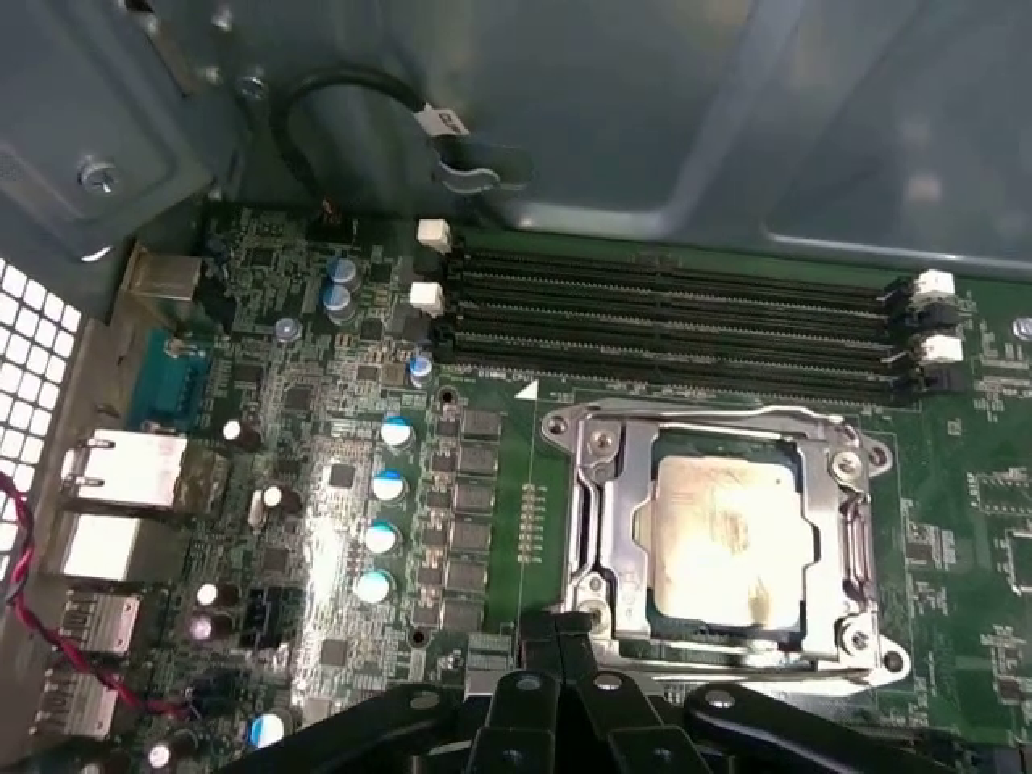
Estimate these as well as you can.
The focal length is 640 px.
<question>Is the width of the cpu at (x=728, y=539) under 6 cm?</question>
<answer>yes</answer>
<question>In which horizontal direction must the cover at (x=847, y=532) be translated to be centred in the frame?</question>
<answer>left</answer>
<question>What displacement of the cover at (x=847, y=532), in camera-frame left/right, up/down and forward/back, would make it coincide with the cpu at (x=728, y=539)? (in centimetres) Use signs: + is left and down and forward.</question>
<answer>+3.4, +0.1, -0.4</answer>
